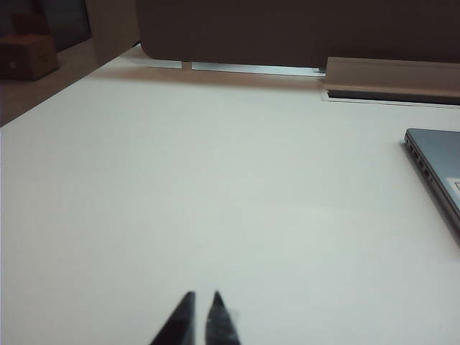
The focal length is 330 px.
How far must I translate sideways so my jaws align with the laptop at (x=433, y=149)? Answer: Right 0.260 m.
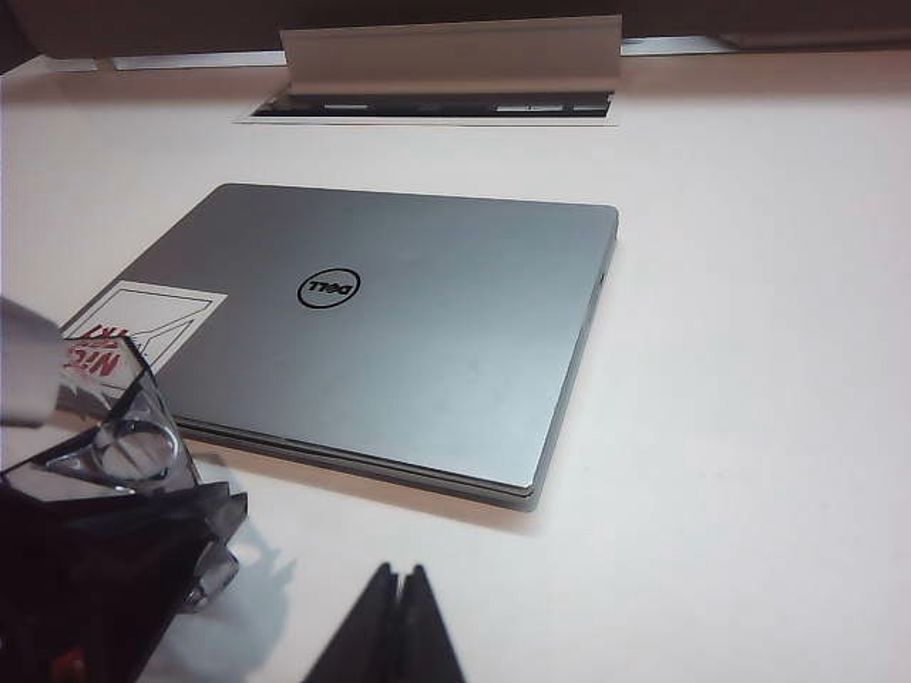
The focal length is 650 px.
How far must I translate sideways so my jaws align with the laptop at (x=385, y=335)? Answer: Left 0.041 m.
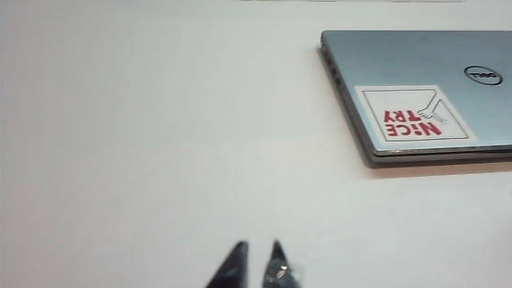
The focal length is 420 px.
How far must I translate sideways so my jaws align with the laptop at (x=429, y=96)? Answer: Right 0.135 m.
